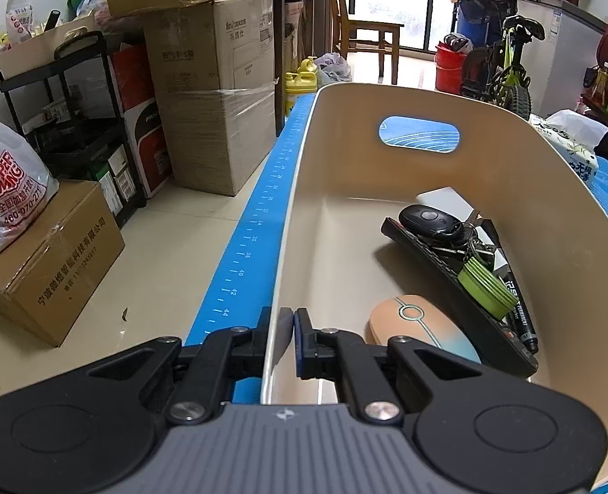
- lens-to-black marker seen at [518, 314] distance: 201 mm
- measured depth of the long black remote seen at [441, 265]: 235 mm
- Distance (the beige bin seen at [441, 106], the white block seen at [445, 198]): 83 mm
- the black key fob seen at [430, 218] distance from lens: 250 mm
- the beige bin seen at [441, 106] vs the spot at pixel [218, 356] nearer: the spot at pixel [218, 356]
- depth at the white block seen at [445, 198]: 279 mm
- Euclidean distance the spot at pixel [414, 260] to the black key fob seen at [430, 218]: 37 mm
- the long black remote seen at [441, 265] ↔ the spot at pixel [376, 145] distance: 121 mm
